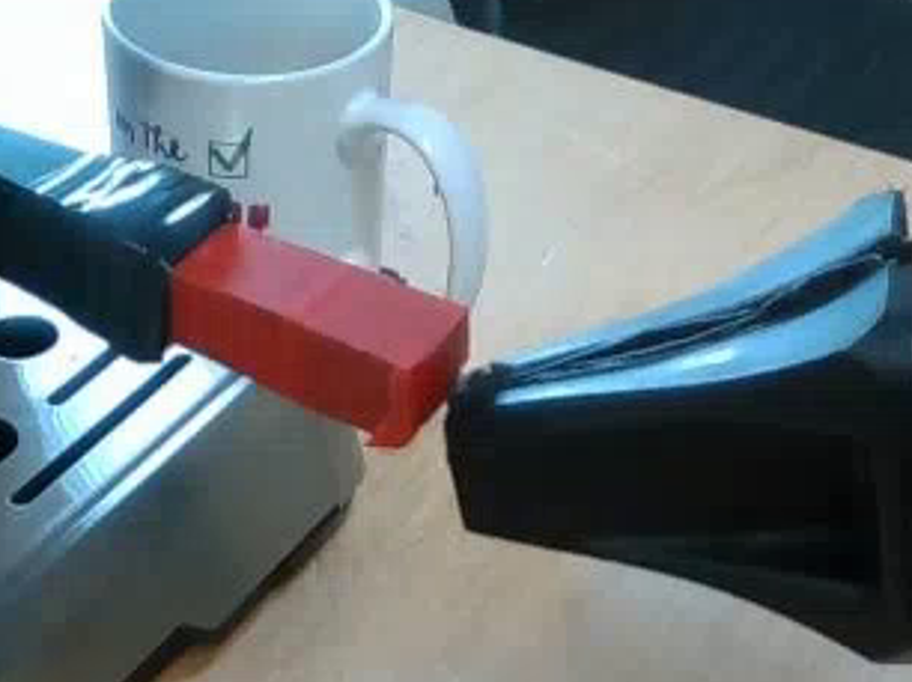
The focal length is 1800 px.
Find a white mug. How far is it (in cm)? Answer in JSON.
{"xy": [254, 93], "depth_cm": 47.6}
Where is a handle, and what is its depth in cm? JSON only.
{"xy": [374, 114], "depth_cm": 48.8}
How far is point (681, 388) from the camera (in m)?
0.255
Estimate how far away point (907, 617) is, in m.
0.254
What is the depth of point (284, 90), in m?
0.477
